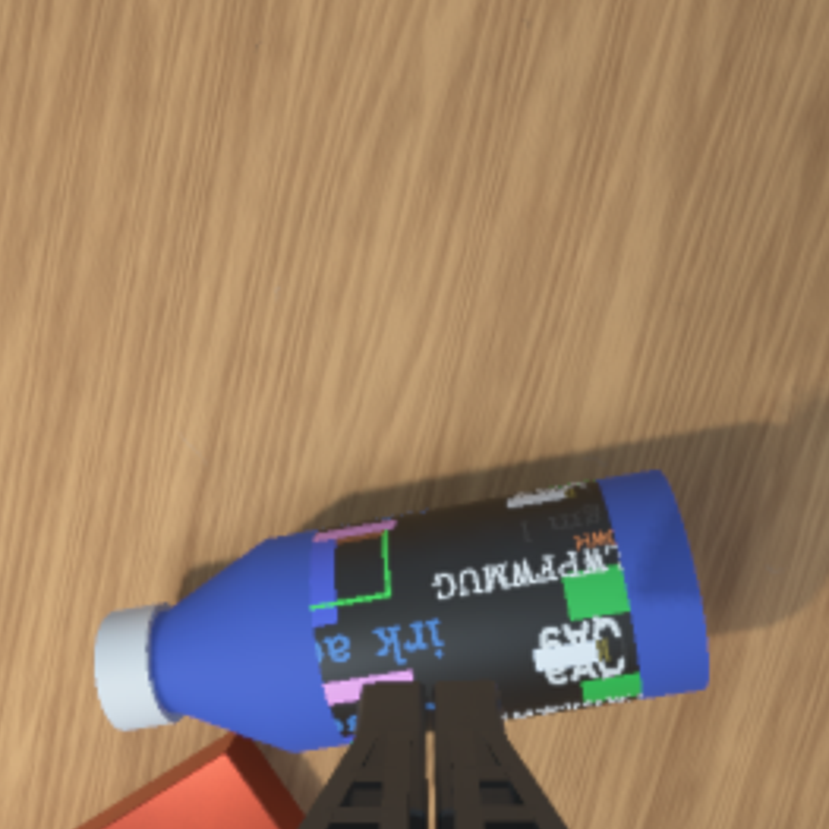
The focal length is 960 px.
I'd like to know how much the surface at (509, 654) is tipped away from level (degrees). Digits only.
6
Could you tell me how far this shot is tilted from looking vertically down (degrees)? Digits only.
7
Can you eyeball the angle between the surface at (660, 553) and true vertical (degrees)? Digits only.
60
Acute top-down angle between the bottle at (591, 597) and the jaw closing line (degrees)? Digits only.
10
